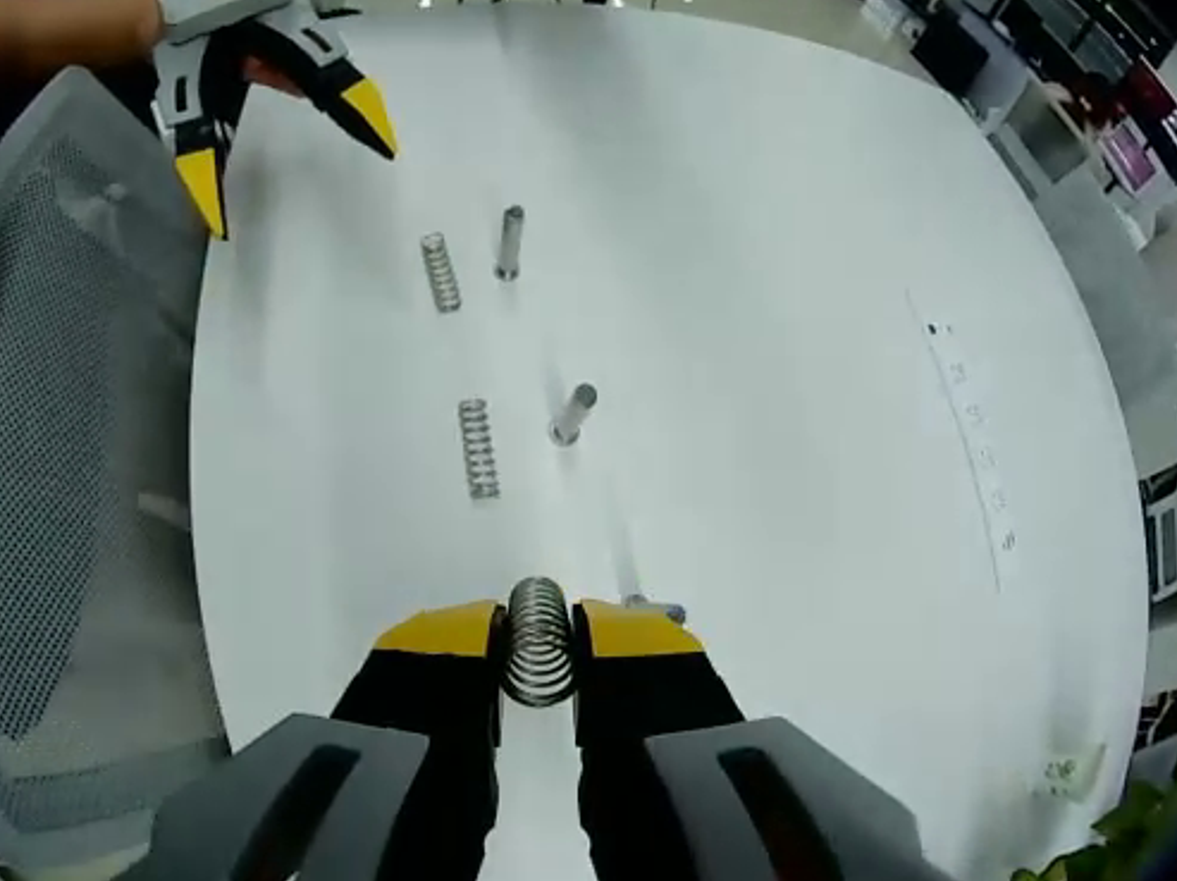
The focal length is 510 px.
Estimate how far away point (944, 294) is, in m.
0.371
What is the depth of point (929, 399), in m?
0.319
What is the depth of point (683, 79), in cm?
43.7
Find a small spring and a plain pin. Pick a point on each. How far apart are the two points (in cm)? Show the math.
Small spring: at (478, 442), depth ≈ 27.3 cm
Plain pin: at (567, 423), depth ≈ 25.1 cm
Difference across the image ≈ 4.7 cm
Depth difference = 27.3 − 25.1 = 2.2 cm
Distance = √(difference across the image² + depth difference²) = √(4.7² + 2.2²) = 5.2 cm
